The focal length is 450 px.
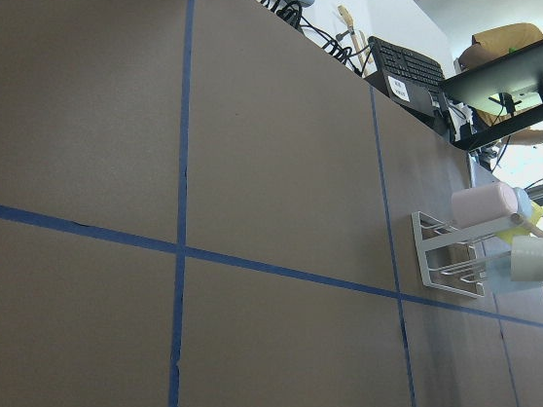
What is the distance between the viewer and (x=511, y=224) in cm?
68.1

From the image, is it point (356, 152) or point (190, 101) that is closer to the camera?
point (190, 101)

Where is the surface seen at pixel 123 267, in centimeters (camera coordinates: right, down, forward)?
(-12.7, 5.4, 38.9)

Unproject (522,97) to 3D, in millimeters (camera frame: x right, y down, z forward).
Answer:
(661, -279, 1178)

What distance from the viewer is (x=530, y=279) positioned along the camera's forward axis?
659 millimetres

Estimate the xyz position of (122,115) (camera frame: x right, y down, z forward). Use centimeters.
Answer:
(-14.2, -8.4, 43.6)

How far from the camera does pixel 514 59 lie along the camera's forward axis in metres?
0.94

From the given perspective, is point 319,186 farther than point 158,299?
Yes

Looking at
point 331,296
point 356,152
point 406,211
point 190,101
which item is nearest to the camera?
point 190,101

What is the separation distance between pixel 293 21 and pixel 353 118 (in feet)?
0.66

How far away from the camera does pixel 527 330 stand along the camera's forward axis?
1.06m

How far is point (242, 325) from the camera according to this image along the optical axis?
18.12 inches

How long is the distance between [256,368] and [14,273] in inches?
9.51

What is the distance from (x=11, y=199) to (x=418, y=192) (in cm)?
70.3

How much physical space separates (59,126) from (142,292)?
158 mm

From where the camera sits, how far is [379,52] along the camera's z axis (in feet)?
3.75

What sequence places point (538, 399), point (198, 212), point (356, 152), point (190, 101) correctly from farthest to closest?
1. point (538, 399)
2. point (356, 152)
3. point (190, 101)
4. point (198, 212)

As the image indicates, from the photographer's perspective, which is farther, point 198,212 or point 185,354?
point 198,212

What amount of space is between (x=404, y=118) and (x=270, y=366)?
0.62m

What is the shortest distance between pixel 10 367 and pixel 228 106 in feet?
1.16

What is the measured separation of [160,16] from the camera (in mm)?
513

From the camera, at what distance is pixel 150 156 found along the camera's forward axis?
0.44 metres

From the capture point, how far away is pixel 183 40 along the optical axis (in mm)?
528
